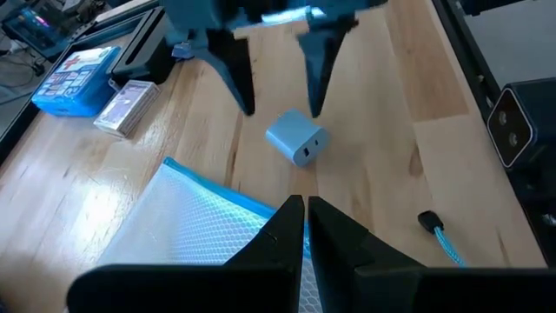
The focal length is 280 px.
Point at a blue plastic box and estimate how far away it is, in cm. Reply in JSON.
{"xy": [74, 94], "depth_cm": 45.5}
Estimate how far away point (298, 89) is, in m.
0.333
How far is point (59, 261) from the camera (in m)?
0.322
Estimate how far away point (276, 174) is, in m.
0.278
